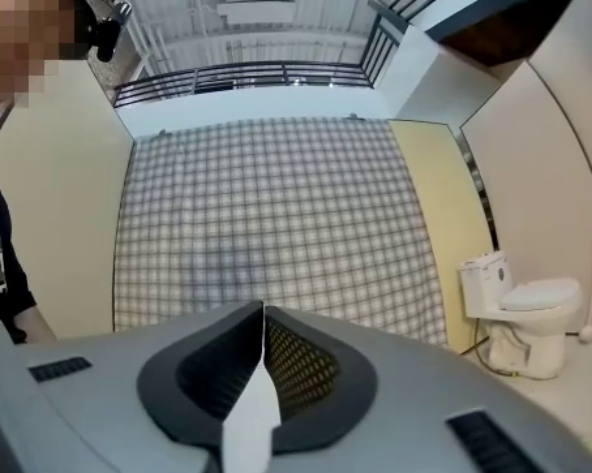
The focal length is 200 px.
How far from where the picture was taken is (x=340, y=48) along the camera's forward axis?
126.53 inches

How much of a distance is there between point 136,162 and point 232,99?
5.393 feet

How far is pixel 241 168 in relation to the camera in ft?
3.535

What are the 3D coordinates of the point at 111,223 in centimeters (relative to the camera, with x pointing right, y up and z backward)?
(-110.2, 4.3, -88.2)

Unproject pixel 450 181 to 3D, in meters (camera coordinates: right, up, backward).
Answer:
(1.206, 0.379, -1.310)

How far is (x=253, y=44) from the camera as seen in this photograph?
2868 millimetres

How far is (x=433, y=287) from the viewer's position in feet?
3.630

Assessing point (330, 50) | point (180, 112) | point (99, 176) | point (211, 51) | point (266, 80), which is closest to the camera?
point (99, 176)

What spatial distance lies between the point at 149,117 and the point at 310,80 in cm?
249.8

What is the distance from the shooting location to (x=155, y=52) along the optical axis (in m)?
2.509

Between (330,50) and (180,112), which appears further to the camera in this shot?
(330,50)

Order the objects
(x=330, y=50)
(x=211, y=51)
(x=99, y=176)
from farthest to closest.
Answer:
1. (x=330, y=50)
2. (x=211, y=51)
3. (x=99, y=176)

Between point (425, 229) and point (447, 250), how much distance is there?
225 mm

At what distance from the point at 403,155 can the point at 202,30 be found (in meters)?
4.802

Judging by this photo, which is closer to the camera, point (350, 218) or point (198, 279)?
point (198, 279)

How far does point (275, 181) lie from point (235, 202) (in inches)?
10.27

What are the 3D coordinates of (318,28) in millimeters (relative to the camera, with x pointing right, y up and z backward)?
(691, 4518, -2943)

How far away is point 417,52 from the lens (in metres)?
1.516

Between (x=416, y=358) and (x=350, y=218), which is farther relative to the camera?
(x=350, y=218)

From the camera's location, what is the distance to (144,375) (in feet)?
0.145

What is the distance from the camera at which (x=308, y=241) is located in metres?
1.043

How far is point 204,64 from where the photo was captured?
9.447 ft

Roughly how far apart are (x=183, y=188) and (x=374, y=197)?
1.163 metres
